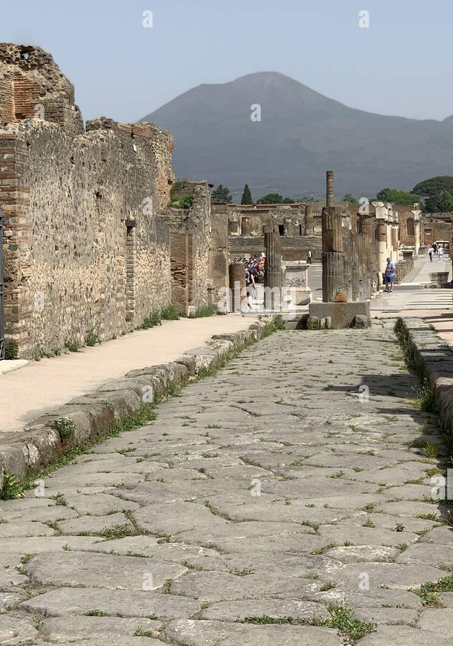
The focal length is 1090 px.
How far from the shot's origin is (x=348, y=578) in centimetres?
423

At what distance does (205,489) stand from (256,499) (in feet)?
1.18

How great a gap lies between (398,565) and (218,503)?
1407 millimetres

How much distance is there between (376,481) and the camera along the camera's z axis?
6099 millimetres

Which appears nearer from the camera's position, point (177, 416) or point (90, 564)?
point (90, 564)

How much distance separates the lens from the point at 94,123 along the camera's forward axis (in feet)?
65.1

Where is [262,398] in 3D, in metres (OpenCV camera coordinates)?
(0.33, 0.69, 9.96)

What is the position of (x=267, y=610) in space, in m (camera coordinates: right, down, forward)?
(0.14, 1.01, 3.83)

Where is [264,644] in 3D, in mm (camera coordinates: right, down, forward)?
(121, 1026, 3476)

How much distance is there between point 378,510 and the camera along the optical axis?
17.7 feet

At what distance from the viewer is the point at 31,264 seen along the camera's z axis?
41.2ft

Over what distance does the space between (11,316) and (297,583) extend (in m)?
8.34

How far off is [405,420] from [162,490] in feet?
10.1

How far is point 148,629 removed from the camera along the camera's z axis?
363cm

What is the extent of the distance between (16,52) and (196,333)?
207 inches

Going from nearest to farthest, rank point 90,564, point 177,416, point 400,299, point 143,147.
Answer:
point 90,564
point 177,416
point 143,147
point 400,299

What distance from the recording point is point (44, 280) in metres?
13.1

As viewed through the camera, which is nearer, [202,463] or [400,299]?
[202,463]

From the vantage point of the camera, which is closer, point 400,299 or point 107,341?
point 107,341

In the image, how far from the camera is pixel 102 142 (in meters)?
16.0

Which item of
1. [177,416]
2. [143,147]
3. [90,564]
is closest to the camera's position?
[90,564]

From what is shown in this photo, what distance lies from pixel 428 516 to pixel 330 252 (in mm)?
18503

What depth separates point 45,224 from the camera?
13189 mm
